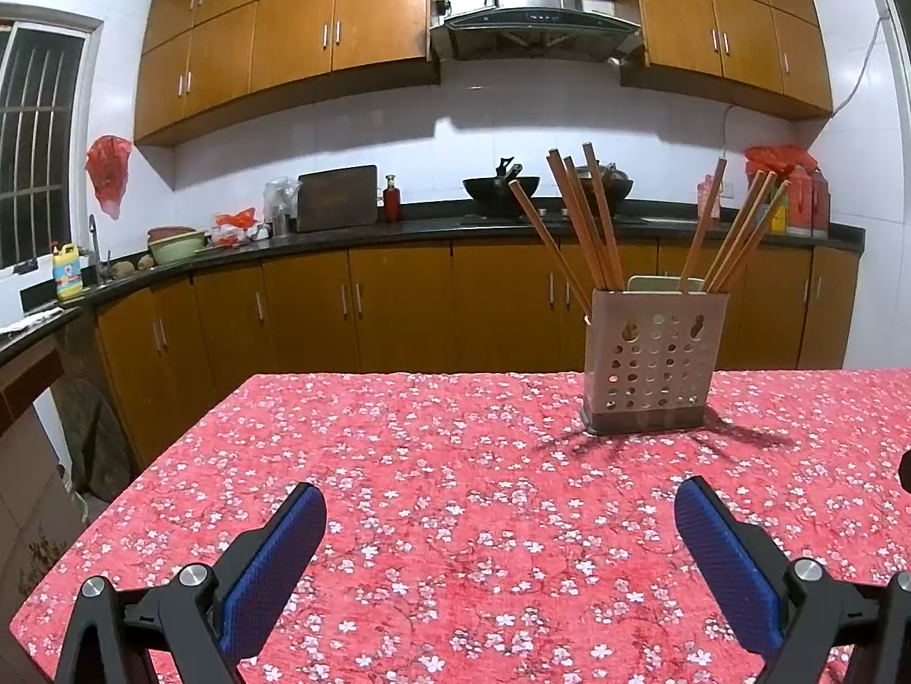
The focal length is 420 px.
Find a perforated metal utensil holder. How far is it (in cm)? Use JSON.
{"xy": [651, 336], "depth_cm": 36.9}
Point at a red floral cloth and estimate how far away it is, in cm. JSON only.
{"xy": [500, 616], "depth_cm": 21.4}
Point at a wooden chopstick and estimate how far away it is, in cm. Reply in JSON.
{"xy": [617, 271], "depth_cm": 34.1}
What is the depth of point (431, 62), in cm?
144.0
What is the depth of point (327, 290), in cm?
147.8
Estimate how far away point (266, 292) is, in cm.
146.5
